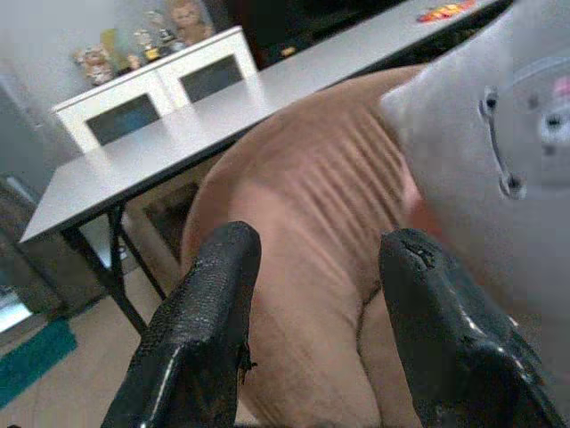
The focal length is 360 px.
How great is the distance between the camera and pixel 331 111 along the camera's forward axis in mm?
733

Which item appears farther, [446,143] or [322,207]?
[322,207]

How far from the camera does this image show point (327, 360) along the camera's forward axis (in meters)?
0.431

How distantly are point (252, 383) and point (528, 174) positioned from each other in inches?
13.41

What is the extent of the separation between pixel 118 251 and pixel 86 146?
0.501 metres

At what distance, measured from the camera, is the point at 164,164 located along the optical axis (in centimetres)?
77.5

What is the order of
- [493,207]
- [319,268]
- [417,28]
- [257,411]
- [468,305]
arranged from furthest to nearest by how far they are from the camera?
1. [417,28]
2. [319,268]
3. [257,411]
4. [493,207]
5. [468,305]

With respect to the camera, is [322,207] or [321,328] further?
[322,207]

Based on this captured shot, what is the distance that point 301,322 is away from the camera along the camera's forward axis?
0.453m

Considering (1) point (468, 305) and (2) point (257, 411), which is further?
(2) point (257, 411)

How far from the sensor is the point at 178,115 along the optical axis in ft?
3.987

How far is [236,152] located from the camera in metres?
0.675

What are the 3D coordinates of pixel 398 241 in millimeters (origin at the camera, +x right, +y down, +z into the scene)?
(26, 7, 87)

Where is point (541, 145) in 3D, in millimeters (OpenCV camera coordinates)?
(178, -48, 257)

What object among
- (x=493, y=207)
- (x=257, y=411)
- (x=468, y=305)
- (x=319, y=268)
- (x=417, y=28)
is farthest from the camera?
(x=417, y=28)

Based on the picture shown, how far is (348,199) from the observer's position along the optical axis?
68.1cm

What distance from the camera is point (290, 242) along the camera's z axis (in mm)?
564

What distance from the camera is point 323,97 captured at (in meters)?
0.757

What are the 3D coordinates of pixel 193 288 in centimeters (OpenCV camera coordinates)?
(-1.8, 1.4, 6.8)

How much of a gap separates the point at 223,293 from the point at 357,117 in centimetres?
71.5

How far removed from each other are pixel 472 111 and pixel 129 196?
66.7 cm

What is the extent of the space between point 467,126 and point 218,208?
37.4cm

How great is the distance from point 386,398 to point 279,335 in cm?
21.3
